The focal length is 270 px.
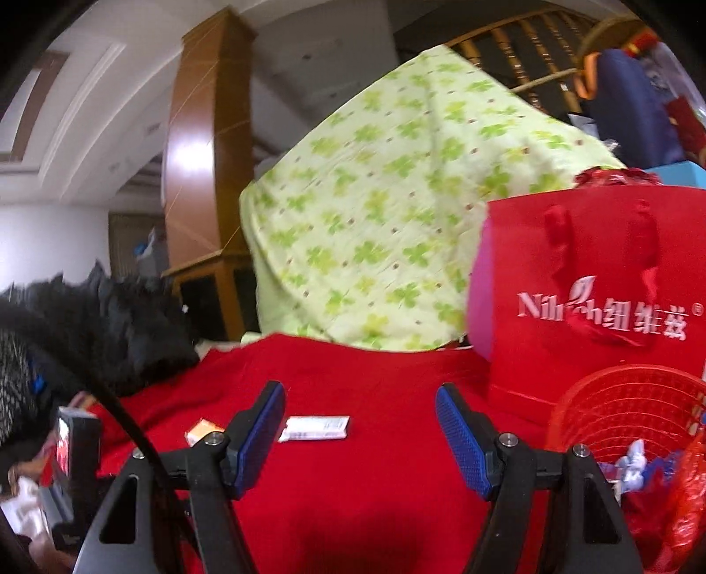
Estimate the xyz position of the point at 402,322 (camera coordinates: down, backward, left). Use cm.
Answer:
(3.6, -90.9, -15.1)

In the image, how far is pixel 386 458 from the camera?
33.9 centimetres

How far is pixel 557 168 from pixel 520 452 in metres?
0.634

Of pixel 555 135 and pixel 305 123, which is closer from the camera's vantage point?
pixel 555 135

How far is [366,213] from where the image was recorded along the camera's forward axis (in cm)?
103.6

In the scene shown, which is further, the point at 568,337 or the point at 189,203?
the point at 189,203

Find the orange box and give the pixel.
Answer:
(202,431)

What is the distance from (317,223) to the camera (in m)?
1.081

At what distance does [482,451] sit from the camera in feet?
0.237

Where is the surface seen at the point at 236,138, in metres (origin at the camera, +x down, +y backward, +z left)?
(-0.899, -1.102, 0.633)

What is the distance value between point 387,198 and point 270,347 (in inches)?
27.93

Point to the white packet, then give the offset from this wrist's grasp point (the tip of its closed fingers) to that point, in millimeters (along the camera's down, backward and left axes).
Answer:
(315, 428), offset (155, -280, 70)

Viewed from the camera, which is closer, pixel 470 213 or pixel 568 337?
pixel 568 337

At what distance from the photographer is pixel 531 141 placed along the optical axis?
47.3 cm

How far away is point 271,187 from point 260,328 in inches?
26.20

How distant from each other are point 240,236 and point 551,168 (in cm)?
122.5

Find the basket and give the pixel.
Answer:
(626,398)

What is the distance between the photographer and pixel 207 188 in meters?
0.982

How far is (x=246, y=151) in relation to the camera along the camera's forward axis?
120.9 centimetres

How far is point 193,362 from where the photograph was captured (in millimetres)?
768
